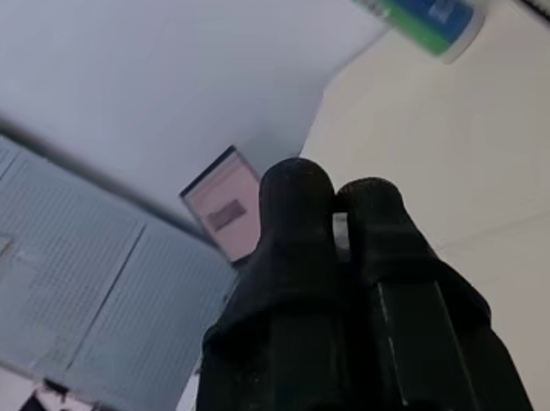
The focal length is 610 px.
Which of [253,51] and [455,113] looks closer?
[455,113]

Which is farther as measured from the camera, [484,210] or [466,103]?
[466,103]

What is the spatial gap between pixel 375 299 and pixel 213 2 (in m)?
0.887

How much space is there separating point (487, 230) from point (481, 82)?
166mm

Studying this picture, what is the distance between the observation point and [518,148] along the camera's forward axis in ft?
1.341

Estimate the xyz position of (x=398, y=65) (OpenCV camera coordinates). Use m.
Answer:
(0.143, -0.163, 0.700)

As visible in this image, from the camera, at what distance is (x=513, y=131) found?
42.5 cm

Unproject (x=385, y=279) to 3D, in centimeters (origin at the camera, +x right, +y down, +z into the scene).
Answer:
(1.3, 0.9, 7.2)

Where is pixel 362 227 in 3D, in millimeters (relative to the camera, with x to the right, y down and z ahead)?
(12, 3, 85)

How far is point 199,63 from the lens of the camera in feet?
3.423

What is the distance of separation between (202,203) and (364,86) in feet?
2.112

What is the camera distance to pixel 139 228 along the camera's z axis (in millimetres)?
1649

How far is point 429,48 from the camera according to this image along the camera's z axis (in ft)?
1.875

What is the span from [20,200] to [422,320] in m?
1.611

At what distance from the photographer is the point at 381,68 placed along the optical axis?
747mm

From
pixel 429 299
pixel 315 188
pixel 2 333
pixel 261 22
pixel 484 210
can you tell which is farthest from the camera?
pixel 2 333

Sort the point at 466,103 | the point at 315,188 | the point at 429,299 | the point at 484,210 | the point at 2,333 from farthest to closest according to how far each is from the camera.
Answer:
the point at 2,333 > the point at 466,103 > the point at 484,210 > the point at 315,188 > the point at 429,299

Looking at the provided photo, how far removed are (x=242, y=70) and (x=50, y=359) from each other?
35.99 inches

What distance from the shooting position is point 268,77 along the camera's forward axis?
1005 millimetres

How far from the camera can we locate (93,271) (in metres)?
1.573

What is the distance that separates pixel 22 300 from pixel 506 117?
1347 mm

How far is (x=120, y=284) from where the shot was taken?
1.597m

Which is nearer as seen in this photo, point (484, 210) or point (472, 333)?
point (472, 333)
